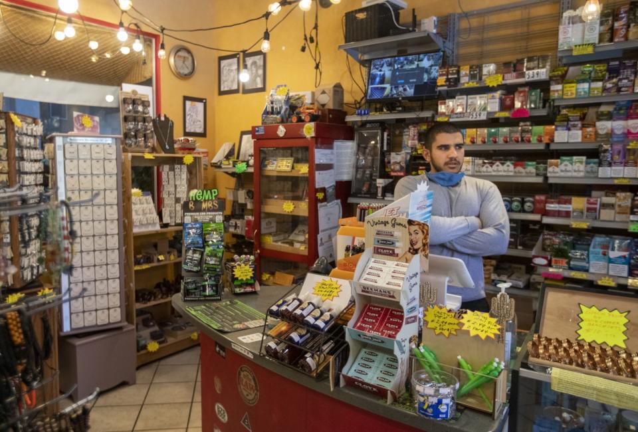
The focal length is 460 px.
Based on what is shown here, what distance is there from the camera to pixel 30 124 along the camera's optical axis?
11.1 ft

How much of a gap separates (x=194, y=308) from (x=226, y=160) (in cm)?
294

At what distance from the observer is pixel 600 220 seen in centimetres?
309

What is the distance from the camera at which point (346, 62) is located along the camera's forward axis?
15.7 ft

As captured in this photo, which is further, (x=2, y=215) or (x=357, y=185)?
(x=357, y=185)

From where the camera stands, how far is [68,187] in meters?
3.57

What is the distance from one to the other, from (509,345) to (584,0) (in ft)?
10.3

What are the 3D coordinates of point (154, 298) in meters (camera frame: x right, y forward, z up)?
(-1.64, 4.62, -0.82)

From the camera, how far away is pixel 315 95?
4.70 m

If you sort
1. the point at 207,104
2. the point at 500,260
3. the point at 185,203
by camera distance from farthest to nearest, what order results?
the point at 207,104, the point at 500,260, the point at 185,203

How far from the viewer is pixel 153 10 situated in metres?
5.15

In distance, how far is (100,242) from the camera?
12.3 feet

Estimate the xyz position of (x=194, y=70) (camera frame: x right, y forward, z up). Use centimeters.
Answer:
(-151, 564, 177)

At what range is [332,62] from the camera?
490 cm

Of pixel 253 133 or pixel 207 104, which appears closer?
pixel 253 133

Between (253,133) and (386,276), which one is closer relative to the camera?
(386,276)

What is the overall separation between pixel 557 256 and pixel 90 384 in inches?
143

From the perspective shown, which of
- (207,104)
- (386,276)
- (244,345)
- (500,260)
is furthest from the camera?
(207,104)

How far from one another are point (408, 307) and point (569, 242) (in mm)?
2196

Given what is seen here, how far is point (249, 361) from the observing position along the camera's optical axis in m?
2.09

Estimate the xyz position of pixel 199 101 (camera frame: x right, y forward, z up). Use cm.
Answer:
(-147, 573, 141)

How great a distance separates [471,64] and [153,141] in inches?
118

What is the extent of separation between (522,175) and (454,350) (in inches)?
88.5
